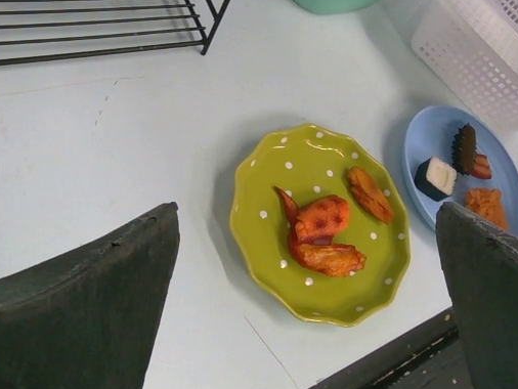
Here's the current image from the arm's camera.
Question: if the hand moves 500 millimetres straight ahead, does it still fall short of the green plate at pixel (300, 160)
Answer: Nope

